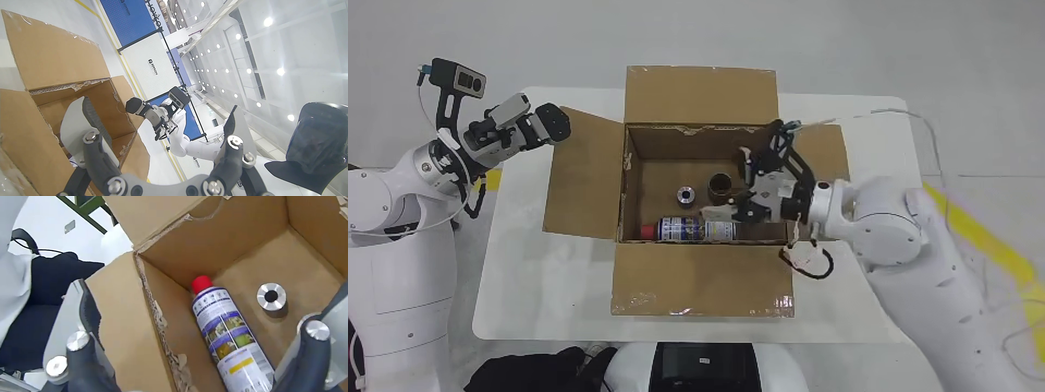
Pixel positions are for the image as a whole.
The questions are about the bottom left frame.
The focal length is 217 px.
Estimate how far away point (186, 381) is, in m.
0.195
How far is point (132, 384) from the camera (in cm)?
19.5
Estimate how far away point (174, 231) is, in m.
0.282
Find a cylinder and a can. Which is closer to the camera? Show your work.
Cylinder: pixel (271, 300), depth ≈ 30.3 cm
Can: pixel (227, 340), depth ≈ 27.3 cm
Comparison: 27.3 < 30.3
Closer to the camera: can
